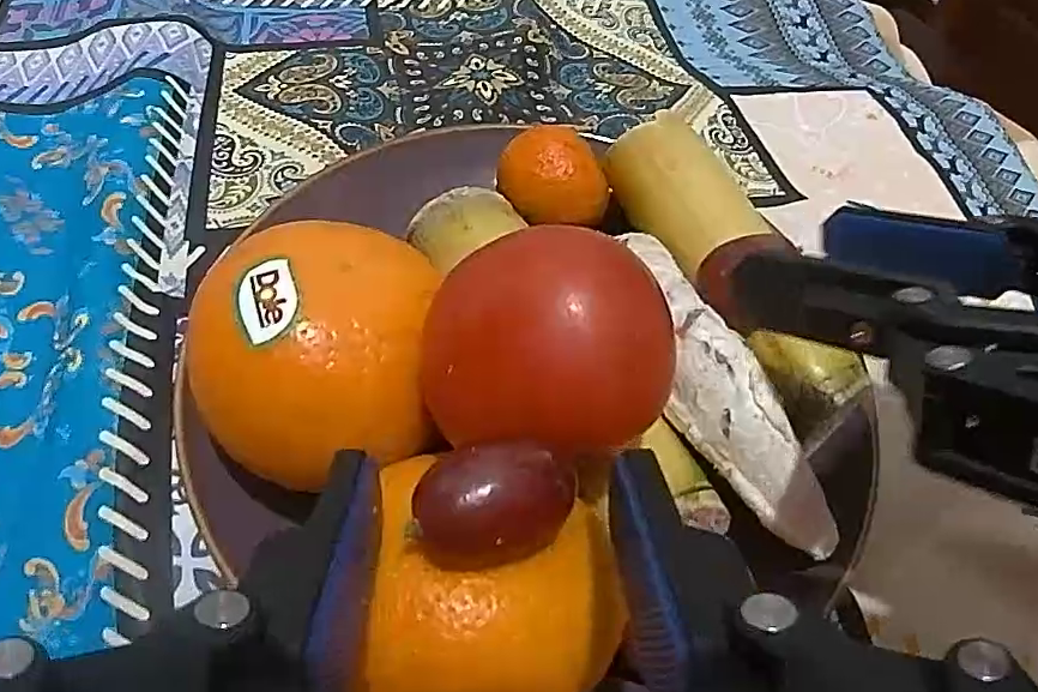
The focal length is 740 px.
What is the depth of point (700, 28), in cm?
39.4
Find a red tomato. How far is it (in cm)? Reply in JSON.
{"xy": [547, 336], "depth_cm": 12.7}
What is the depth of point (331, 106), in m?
0.286
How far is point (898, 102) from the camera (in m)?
0.349
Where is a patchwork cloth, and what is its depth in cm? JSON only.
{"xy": [34, 97], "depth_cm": 25.6}
